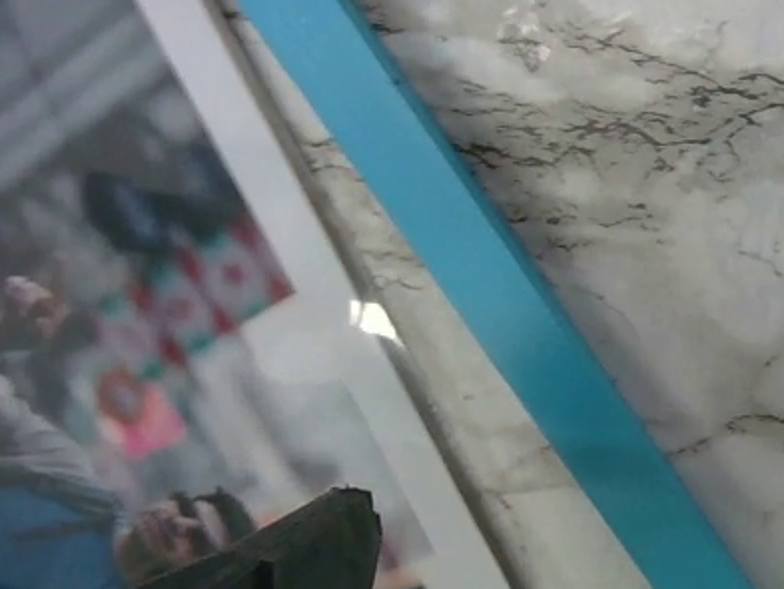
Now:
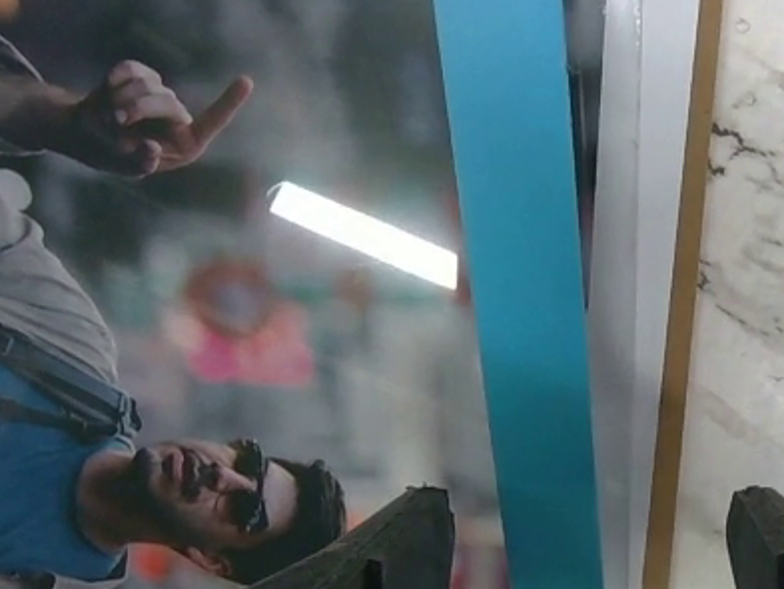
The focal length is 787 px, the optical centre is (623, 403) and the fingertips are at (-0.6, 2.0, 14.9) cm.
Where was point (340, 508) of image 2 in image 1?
[247, 518]
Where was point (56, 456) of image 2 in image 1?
[99, 548]
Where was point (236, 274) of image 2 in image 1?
[115, 379]
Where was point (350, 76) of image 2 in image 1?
[98, 222]
